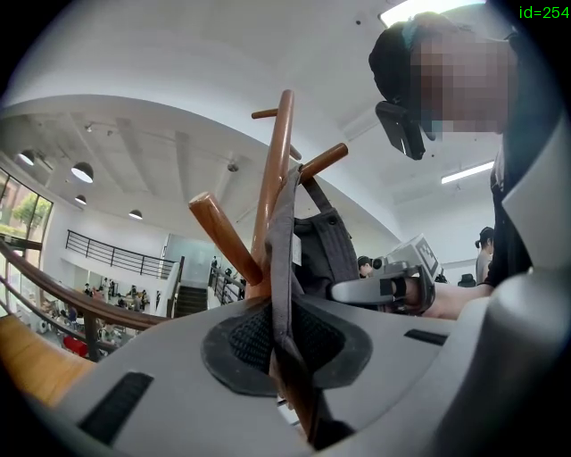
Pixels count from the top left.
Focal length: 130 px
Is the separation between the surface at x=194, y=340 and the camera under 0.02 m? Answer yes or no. no
